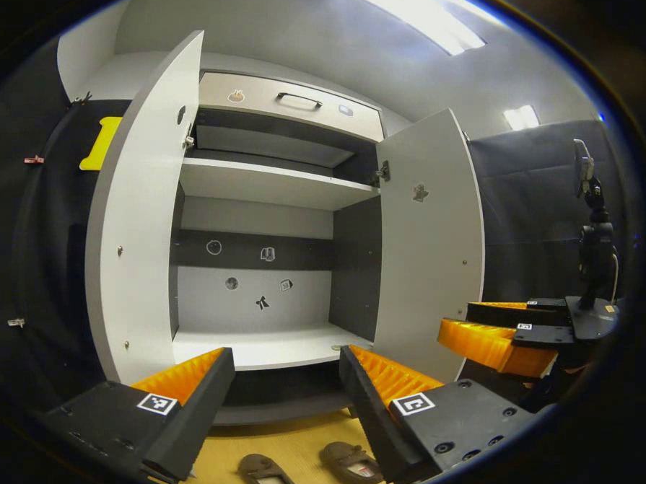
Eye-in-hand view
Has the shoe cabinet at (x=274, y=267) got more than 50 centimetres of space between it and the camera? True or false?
true

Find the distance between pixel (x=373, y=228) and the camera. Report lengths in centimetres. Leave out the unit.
60.4

